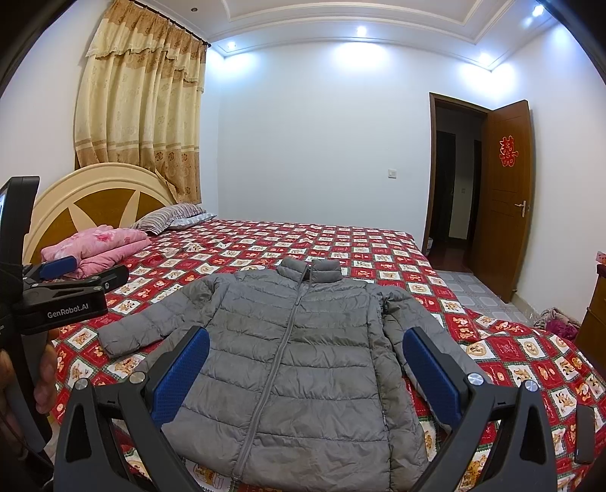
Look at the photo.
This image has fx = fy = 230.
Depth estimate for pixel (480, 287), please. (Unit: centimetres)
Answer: 206.0 cm
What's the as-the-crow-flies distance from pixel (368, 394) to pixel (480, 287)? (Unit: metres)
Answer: 2.564 m
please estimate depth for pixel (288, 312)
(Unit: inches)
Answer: 20.8 in
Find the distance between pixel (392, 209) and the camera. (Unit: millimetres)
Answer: 2348 mm
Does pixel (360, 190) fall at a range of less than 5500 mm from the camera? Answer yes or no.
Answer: yes
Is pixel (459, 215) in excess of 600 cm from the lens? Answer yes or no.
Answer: no
